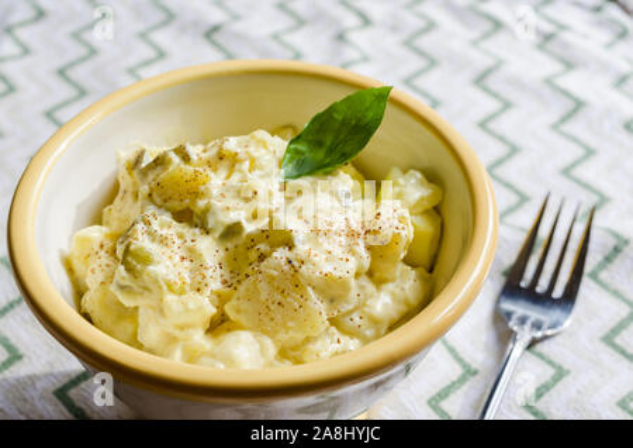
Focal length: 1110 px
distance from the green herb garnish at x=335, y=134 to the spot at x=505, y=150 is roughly 0.145 m
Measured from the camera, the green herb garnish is 0.337 m away.
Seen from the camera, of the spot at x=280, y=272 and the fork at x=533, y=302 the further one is the fork at x=533, y=302.
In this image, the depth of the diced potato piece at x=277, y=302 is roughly 0.305 m.
